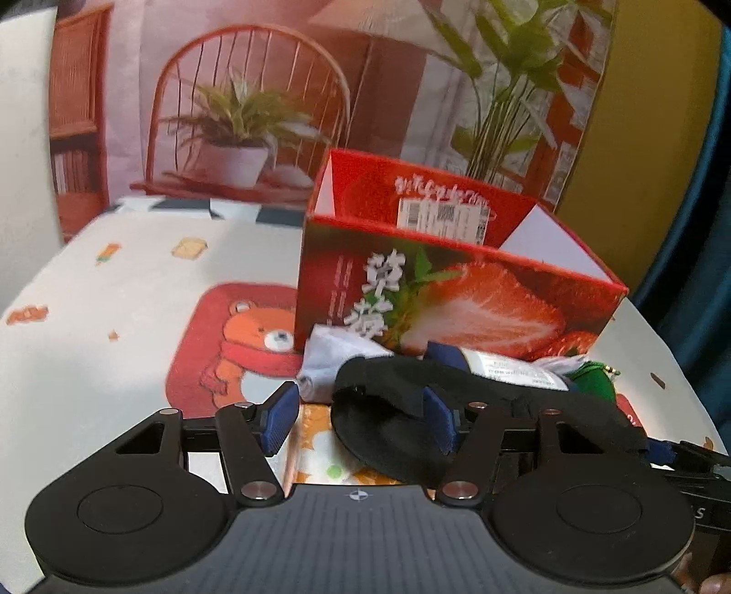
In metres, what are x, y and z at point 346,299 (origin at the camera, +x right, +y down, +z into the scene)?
(-0.010, -0.007, 0.262)

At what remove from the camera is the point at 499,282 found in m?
0.25

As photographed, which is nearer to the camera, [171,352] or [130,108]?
[171,352]

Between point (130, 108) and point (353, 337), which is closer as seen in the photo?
point (353, 337)

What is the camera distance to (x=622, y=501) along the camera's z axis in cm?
4.5

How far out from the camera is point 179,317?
0.30 m

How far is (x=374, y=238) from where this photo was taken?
0.23 m

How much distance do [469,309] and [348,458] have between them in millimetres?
159

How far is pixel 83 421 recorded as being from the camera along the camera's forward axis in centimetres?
18.7

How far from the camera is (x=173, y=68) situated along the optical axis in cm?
46.6

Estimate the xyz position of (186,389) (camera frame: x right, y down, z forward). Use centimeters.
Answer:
(-13.6, 6.4, 24.0)

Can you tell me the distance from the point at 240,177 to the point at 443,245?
1.786ft

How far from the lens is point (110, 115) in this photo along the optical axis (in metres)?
0.49

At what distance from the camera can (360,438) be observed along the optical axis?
0.16 m

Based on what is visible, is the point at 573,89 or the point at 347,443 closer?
the point at 347,443

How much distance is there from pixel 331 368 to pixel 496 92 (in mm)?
624

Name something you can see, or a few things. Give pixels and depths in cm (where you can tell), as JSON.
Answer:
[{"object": "open red strawberry box", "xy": [457, 293], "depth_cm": 25.8}, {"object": "orange flowered cloth", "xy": [320, 457], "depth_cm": 16.5}, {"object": "elastic strap", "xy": [389, 430]}, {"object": "green stuffed pouch", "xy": [592, 379], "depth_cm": 25.6}, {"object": "white cloth", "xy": [334, 354], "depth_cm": 25.3}]

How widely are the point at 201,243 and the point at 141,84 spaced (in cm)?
43.8
